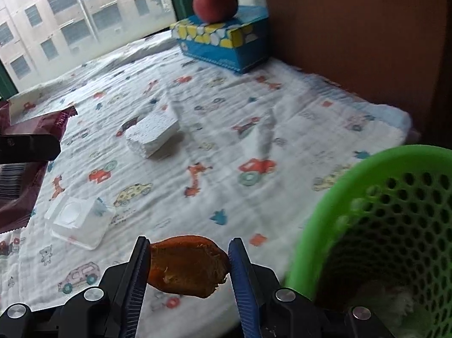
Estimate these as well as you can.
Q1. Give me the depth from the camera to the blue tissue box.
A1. 39.3 centimeters

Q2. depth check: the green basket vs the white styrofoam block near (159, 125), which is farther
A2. the white styrofoam block

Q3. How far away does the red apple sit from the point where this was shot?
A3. 39.7 centimeters

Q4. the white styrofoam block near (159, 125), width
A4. 7.6 centimeters

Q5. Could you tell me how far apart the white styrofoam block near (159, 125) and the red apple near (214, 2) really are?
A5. 26.7 centimeters

